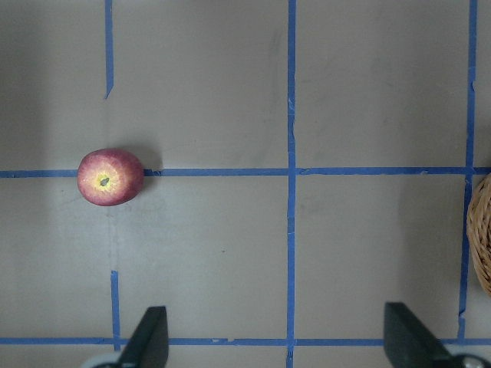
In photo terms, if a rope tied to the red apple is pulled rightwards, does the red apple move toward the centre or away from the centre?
Toward the centre
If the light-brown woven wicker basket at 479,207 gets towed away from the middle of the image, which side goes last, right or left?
Left
